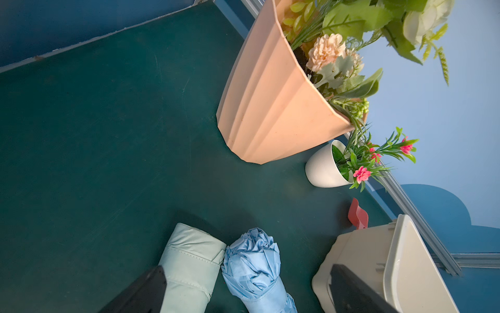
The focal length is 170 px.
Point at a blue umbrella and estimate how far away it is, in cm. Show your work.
Location: (252, 262)
Endpoints: (226, 284), (280, 269)
Apparent span = √((280 - 226)² + (284 - 269)²) = 56 px
Physical span ≈ 7.2 cm
Distance = focal length · physical span / apparent span = 170 · 7.2 / 56 = 21.9 cm
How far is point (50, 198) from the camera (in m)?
0.170
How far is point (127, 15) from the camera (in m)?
0.295
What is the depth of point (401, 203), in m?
0.537
